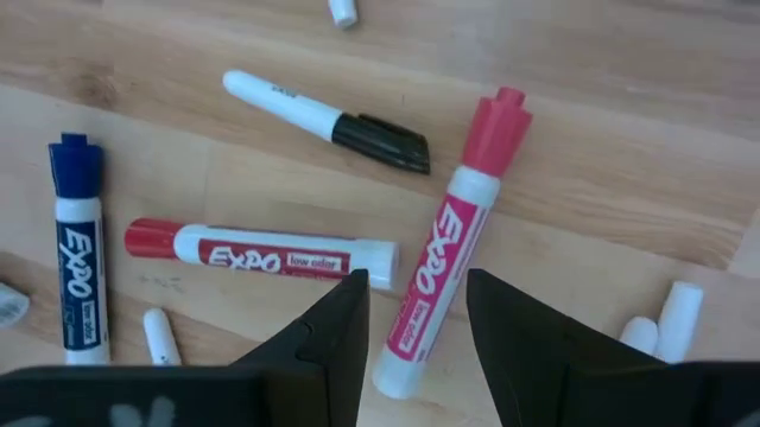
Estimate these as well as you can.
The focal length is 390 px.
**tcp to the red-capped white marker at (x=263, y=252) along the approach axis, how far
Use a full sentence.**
In the pointing direction, the distance still to close between the jaws and the red-capped white marker at (x=263, y=252) is 40 millimetres.

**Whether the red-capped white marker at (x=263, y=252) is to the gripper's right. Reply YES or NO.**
NO

